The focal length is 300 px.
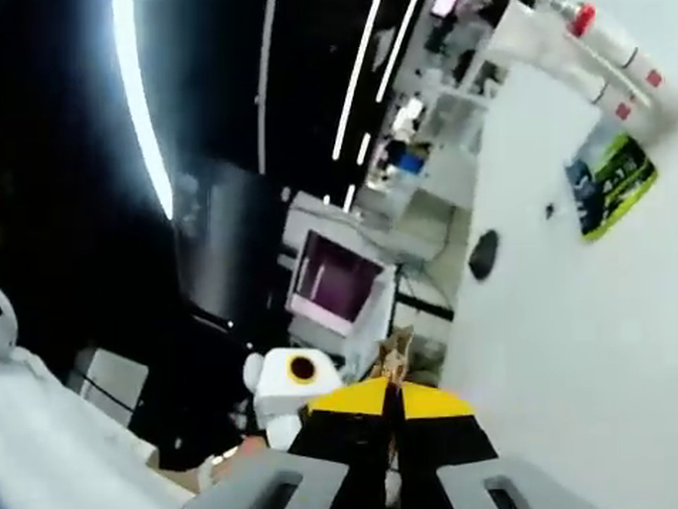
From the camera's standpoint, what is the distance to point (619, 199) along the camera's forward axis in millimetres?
195

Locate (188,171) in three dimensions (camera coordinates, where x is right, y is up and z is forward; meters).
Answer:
(-0.392, 0.204, 0.680)

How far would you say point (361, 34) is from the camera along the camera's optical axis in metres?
3.56

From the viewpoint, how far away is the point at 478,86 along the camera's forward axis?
6.409 ft

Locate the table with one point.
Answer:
(651, 357)

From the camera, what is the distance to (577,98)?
0.32 metres

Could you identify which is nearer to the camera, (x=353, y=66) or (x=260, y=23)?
(x=260, y=23)

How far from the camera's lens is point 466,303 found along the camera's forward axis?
529mm

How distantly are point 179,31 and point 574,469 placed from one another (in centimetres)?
287.3

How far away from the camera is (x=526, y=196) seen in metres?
0.43

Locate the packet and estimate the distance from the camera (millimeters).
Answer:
(610, 182), 212 millimeters

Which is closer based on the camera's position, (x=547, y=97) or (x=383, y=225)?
(x=547, y=97)

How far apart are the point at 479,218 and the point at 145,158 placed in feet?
6.24

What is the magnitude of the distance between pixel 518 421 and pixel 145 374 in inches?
138.83

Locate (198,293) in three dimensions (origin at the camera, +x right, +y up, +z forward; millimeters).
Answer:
(-485, -134, 946)

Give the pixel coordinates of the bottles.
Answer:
(596, 51)

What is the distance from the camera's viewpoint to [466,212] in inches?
124.30

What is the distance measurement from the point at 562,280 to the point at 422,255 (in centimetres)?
352.6

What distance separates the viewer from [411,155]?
9.454 feet

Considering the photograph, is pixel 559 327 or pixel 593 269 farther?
pixel 559 327
